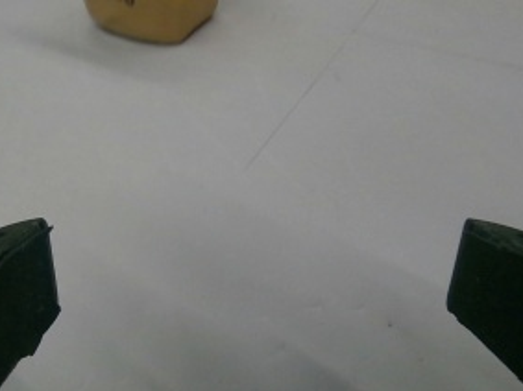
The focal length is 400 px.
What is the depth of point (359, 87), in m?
0.209
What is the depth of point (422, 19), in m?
0.249
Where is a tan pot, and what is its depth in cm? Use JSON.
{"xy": [150, 21], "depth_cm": 23.3}
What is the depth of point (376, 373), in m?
0.121
